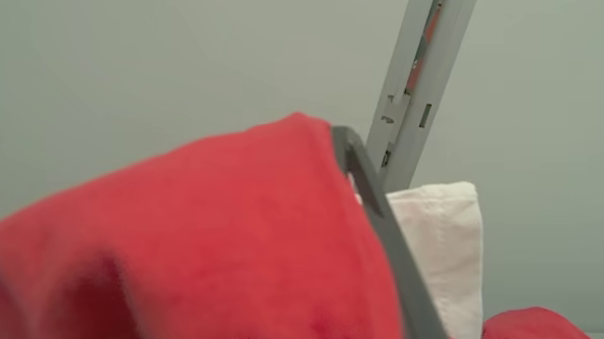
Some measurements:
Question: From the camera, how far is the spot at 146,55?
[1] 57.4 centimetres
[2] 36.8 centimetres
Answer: 1

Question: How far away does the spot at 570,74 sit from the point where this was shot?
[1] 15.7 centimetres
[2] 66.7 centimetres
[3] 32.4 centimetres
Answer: 2

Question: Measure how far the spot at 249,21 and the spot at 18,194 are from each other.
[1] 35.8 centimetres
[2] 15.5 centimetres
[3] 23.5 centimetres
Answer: 1

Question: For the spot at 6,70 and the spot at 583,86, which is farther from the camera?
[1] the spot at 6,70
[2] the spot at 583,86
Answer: 2

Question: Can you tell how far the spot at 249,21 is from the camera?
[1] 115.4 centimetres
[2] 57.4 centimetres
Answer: 2

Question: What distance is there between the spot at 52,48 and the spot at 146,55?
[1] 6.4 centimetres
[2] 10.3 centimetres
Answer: 2

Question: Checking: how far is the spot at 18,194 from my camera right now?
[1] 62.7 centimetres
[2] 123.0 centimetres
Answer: 1

